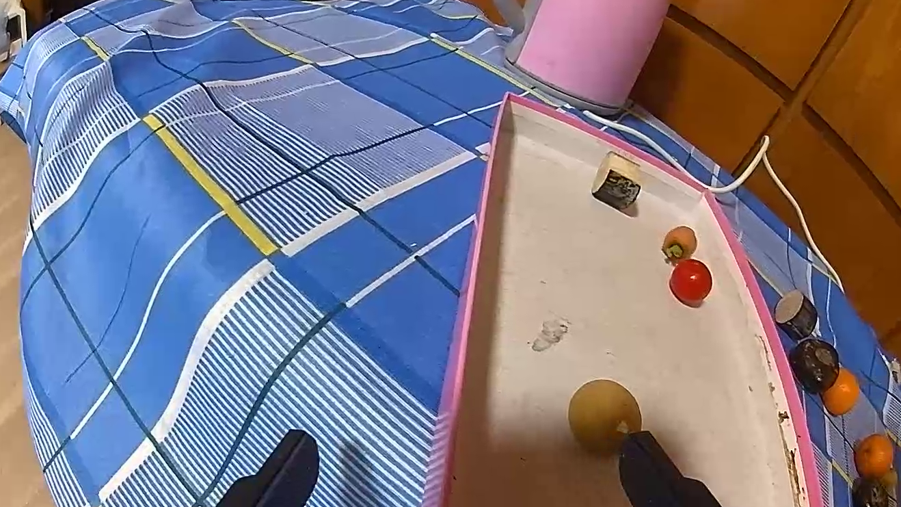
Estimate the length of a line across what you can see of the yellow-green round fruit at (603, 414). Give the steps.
Real size ≈ 2.6 cm
Opposite edges: (575, 441), (629, 390)
Apparent size = sqrt((629 - 575)^2 + (441 - 390)^2) = 74 px
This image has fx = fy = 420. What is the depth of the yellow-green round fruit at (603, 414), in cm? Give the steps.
Depth = focal length * real size / apparent size = 420 * 2.6 / 74 = 14.8 cm
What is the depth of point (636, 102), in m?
0.500
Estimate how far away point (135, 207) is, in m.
0.163
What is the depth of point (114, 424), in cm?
14.1
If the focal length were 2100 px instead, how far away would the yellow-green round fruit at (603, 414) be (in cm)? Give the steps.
Depth = focal length * real size / apparent size = 2100 * 2.6 / 74 = 73.8 cm
